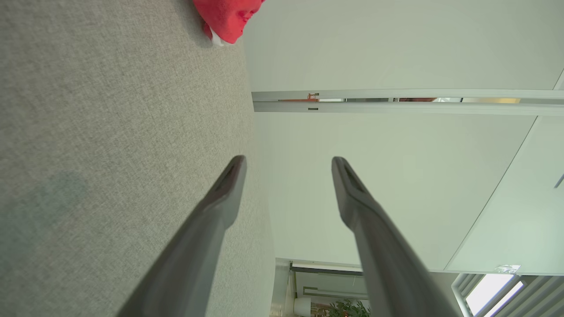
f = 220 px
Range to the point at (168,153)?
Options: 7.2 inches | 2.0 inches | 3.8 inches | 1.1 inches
7.2 inches
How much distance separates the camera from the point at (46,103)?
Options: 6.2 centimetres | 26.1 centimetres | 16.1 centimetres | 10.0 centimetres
10.0 centimetres
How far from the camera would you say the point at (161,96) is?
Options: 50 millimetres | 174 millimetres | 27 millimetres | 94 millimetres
174 millimetres
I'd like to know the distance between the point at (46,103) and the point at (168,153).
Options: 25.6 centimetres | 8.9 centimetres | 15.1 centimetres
8.9 centimetres
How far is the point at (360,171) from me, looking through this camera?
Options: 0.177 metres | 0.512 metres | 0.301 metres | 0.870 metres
0.870 metres
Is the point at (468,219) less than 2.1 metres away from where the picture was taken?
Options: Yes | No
Yes
